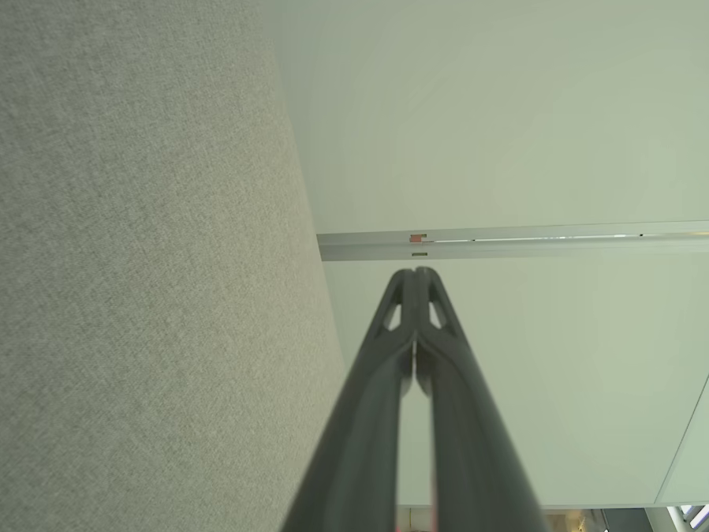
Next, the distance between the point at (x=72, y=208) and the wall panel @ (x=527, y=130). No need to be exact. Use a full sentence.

The point at (x=72, y=208) and the wall panel @ (x=527, y=130) are 69 cm apart.

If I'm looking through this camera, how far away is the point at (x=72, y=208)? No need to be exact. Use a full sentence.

From where the picture was taken, the point at (x=72, y=208) is about 17 cm away.

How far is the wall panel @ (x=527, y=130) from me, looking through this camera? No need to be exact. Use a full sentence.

The wall panel @ (x=527, y=130) lies at roughly 67 cm from the camera.

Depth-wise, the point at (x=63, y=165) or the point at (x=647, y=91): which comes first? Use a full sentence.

For the point at (x=63, y=165) versus the point at (x=647, y=91), closer to the camera is the point at (x=63, y=165).

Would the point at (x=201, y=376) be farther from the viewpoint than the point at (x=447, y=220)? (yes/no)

No

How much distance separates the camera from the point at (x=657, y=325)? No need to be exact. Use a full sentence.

From the viewpoint of this photo, the point at (x=657, y=325) is 80 cm away.

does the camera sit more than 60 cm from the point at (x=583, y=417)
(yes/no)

Yes

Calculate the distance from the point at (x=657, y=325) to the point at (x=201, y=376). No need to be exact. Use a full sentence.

Measured point to point, the point at (x=657, y=325) and the point at (x=201, y=376) are 96 cm apart.

